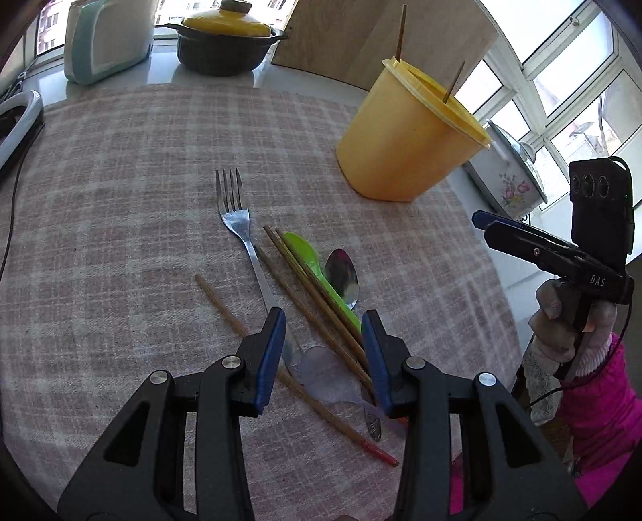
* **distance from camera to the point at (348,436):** 5.9 inches
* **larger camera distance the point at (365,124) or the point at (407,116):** the point at (365,124)
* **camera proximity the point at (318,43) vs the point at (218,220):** the point at (218,220)
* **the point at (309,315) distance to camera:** 7.1 inches
